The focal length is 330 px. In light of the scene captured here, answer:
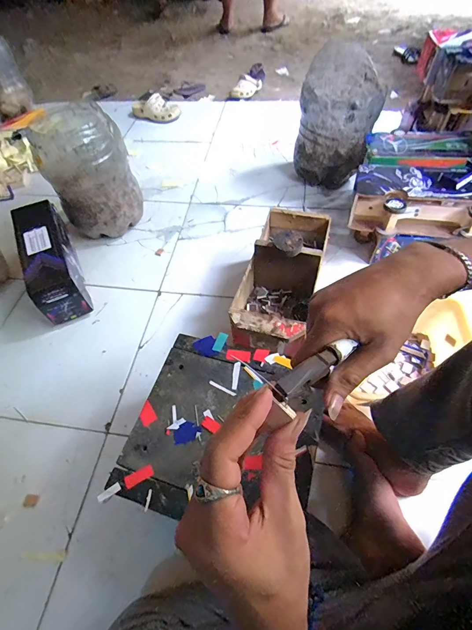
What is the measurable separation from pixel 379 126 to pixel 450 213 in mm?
895

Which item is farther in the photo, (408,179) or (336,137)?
(336,137)

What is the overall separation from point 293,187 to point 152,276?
0.60 metres

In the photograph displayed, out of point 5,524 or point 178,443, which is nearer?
point 178,443

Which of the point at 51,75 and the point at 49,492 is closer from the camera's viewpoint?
the point at 49,492

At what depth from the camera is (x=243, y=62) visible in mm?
1929

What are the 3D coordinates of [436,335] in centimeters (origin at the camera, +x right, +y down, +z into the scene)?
(47.0, 4.8, 76.2)

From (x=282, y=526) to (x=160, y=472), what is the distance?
32.9cm

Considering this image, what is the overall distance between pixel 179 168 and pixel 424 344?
1.01 meters

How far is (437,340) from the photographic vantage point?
755 mm

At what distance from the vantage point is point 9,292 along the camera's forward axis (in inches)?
36.52

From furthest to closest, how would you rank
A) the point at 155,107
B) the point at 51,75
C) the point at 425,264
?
1. the point at 51,75
2. the point at 155,107
3. the point at 425,264

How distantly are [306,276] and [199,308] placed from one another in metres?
0.31

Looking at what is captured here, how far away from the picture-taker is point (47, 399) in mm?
750

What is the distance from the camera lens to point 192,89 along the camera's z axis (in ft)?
5.80

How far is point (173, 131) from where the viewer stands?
138.4 cm

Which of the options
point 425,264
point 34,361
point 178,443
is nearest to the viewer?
point 425,264

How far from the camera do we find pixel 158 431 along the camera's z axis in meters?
0.50

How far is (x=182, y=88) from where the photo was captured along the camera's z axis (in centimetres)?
174.0

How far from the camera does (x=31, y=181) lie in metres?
1.22

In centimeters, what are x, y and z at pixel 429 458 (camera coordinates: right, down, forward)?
(29.3, 21.7, 49.1)

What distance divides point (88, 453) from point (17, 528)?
0.538ft

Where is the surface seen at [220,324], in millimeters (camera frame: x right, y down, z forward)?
(-40, 24, 864)
